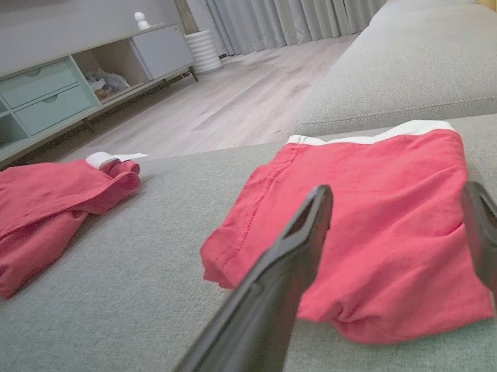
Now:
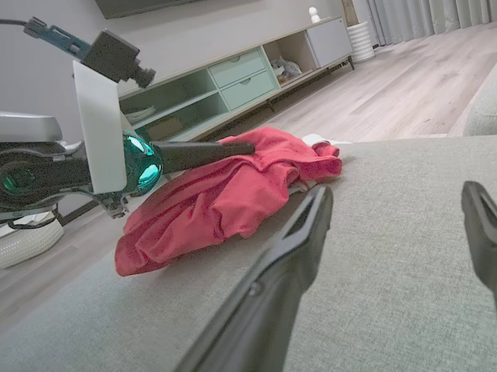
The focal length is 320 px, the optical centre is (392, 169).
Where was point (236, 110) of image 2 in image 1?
[39, 134]
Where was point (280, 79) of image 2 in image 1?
[101, 95]
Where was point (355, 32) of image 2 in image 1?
[195, 41]
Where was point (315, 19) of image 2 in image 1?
[144, 25]
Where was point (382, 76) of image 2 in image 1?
[231, 88]
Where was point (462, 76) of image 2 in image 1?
[312, 87]
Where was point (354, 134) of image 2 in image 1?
[198, 151]
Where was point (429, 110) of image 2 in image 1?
[280, 121]
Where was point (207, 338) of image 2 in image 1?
on the gripper
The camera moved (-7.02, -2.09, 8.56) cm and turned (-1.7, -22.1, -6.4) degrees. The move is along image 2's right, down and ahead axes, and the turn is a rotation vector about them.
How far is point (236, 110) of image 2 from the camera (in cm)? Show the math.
Same point in image 1: (39, 134)
Lens distortion: too large to triangulate
Depth by eye: about 205.5 cm
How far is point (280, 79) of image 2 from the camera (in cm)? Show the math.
Same point in image 1: (101, 95)
Lens distortion: too large to triangulate
Depth by eye: about 251.4 cm
